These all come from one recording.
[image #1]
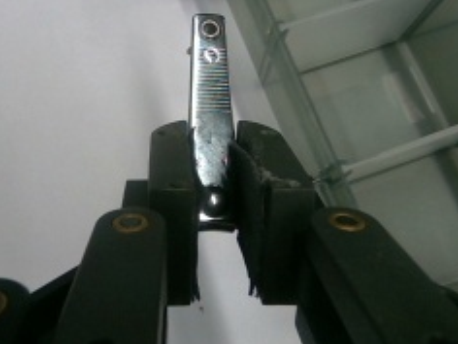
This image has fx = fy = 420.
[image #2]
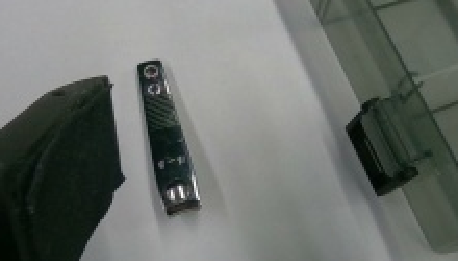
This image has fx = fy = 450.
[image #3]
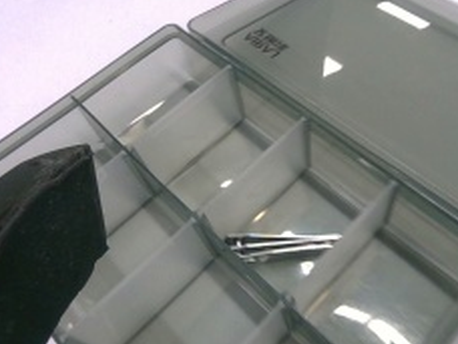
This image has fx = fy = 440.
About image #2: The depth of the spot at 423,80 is 12 cm.
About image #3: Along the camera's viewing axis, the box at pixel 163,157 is 22 cm out.
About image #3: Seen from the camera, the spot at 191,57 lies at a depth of 24 cm.
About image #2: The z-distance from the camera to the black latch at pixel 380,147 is 14 cm.
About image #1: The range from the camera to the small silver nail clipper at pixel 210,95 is 11 cm.
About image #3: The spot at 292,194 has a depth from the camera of 22 cm.
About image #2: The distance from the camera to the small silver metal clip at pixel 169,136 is 15 cm.
